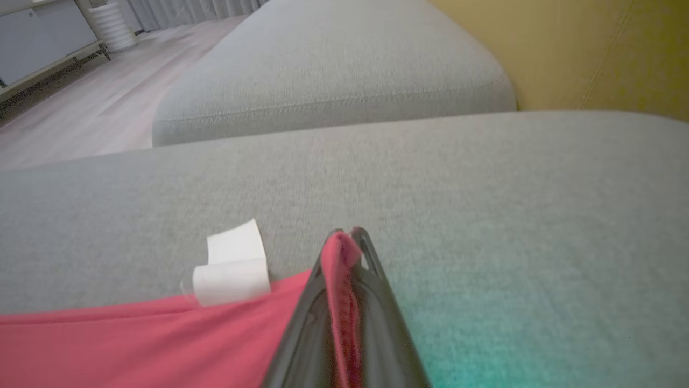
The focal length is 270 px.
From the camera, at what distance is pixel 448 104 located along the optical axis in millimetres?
344

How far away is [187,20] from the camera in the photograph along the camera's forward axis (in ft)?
9.233

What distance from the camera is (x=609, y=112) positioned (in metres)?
0.224

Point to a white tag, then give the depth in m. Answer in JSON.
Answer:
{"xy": [234, 264], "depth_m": 0.105}

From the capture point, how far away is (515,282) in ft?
0.339

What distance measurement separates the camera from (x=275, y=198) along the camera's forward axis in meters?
0.151

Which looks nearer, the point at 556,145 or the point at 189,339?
the point at 189,339

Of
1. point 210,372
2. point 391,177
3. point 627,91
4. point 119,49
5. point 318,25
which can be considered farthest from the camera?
point 119,49

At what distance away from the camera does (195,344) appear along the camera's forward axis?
0.089m

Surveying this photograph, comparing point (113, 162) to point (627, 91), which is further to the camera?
point (627, 91)

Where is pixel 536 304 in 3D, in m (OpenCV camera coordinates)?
(0.071, 0.033, 0.097)

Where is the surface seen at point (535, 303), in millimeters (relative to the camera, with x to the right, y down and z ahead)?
(71, 33, 97)

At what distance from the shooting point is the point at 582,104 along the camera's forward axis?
0.306 m

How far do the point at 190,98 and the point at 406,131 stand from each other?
337mm

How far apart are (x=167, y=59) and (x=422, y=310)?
2533 mm

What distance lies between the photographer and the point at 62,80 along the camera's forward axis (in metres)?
1.914

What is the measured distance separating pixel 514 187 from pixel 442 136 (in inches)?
2.75

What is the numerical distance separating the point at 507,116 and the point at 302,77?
0.268m
